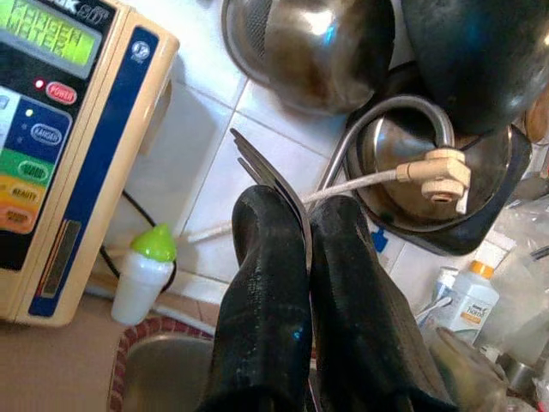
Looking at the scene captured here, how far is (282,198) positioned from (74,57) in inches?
9.33

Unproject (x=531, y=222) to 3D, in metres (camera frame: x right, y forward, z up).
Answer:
(0.510, 0.684, -0.030)

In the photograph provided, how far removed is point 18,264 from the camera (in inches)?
10.62

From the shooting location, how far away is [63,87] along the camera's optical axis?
0.829 feet

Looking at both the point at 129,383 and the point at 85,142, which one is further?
the point at 129,383

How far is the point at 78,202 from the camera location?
27.6cm

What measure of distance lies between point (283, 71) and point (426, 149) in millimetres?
249

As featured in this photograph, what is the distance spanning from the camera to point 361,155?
20.86 inches

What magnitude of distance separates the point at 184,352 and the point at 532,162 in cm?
71.5

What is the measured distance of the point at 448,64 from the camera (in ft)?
1.287

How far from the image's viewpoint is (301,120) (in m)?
0.512

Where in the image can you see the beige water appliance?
(60, 154)

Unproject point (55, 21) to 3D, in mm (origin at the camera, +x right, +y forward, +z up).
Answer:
(-154, 241, 130)

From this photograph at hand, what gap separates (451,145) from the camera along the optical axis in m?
0.395

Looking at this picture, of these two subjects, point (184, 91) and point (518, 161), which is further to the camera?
point (518, 161)

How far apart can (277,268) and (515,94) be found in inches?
19.02

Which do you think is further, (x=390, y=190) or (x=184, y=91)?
(x=390, y=190)

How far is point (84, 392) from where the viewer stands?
0.907 ft
